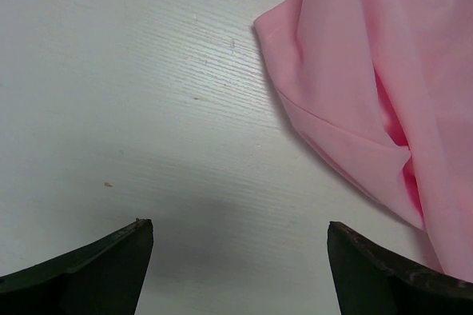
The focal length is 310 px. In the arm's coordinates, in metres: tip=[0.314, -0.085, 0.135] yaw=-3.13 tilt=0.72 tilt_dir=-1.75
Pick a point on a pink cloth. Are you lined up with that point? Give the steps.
Pink cloth: pixel (395, 85)
Spot straight below the gripper: (221, 187)
Gap right in the picture: about 0.135 m
Gap up in the picture: about 0.081 m
Picture right, in the arm's axes = (cos(yaw), sin(yaw)) = (cos(-3.13), sin(-3.13)) = (-1.000, -0.012)
Picture up, in the arm's axes = (-sin(yaw), cos(yaw)) = (0.012, -1.000)
Move = gap right * picture right + gap up * picture up = 0.135 * (-1.000, -0.012) + 0.081 * (0.012, -1.000) = (-0.134, -0.083) m
Target = tip + move = (0.314, -0.085) + (-0.134, -0.083) = (0.180, -0.168) m
Distance to move = sqrt((-0.134)^2 + (-0.083)^2) = 0.158 m
Lined up (within 0.02 m)? 0.158 >= 0.02, so no
